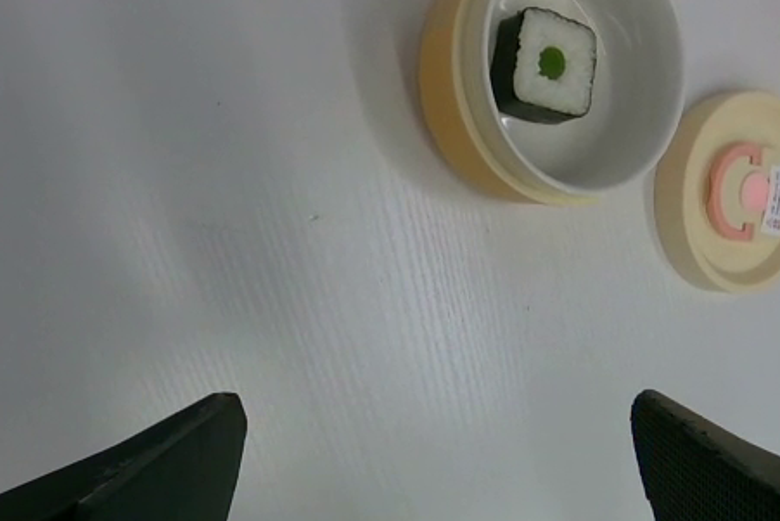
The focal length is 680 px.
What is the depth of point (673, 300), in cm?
39.2
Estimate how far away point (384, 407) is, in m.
0.317
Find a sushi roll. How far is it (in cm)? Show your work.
Position in the image: (543, 61)
Edges: (535, 122), (550, 11)
Size in pixels = √((550 - 535)² + (122 - 11)²) = 112 px
Real size ≈ 4.7 cm
Depth = focal length × real size / size in pixels = 680 × 4.7 / 112 = 28.5 cm
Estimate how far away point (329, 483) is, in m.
0.309
